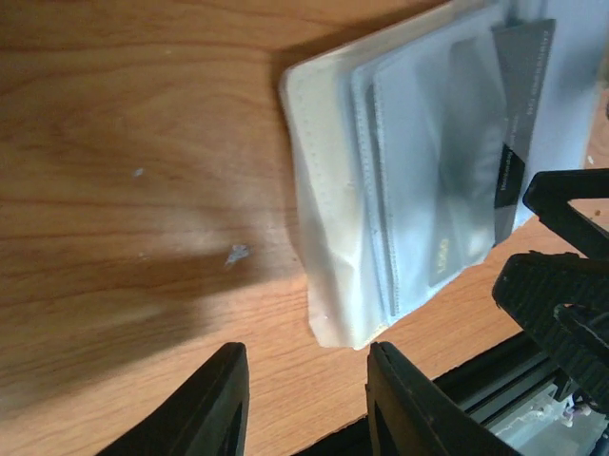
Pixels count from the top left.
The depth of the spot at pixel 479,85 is 112 mm.
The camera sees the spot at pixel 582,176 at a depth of 141 mm.
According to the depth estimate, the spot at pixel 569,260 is 89 mm from the camera.
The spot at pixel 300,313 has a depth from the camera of 123 mm.
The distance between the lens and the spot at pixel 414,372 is 74 mm.
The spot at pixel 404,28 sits 98 mm from the camera.
